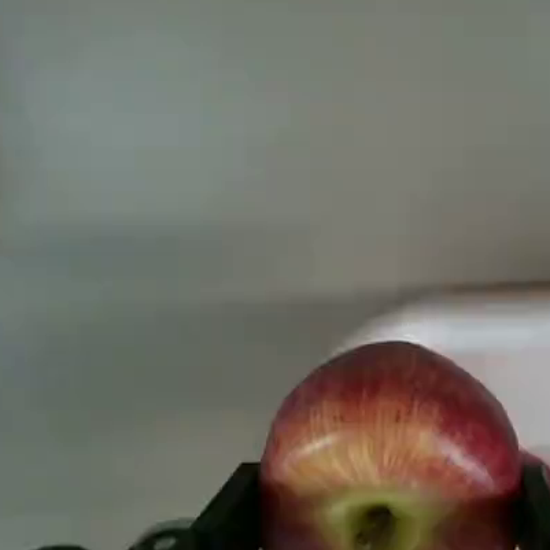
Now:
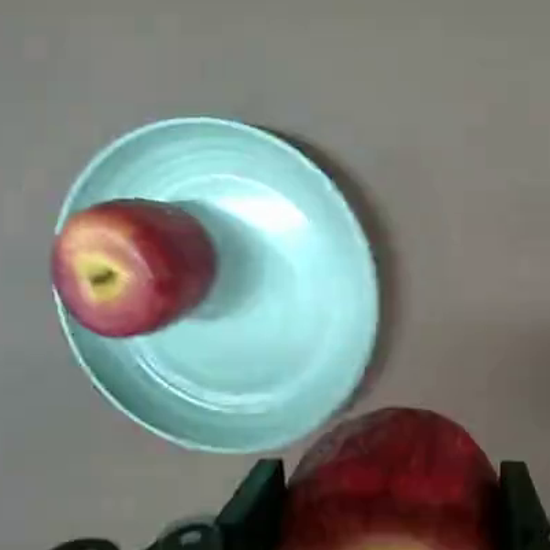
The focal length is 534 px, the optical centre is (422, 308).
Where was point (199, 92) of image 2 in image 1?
out of view
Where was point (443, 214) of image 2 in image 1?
[16, 76]
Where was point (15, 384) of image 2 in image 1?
out of view
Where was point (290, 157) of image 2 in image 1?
out of view
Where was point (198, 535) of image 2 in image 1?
on the gripper
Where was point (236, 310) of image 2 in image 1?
out of view
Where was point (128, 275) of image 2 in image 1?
out of view
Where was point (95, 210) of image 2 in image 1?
out of view
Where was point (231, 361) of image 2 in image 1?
out of view
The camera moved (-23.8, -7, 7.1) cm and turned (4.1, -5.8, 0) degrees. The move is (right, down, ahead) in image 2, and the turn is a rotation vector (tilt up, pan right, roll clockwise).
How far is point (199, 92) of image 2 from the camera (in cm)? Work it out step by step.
In image 1: out of view, so can't triangulate
Depth ≈ 30.7 cm
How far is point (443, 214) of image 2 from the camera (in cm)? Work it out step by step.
In image 1: (16, 76)
Lens distortion: small
Without the rotation = (16, 76) rotated by (-4.1, 5.8, 0) degrees = (105, 134)
Shift in x = 105 - 443 = -338 px
Pixels from centre = 105 - 422 = -317 px
Depth = (focal length * move right - pixels from centre * move ahead) / shift = (534 * (-23.8) - (-317) * 7.1) / (-338) = (-12709.2 - (-2250.7)) / (-338) = -10458.5 / (-338) = 30.9 cm
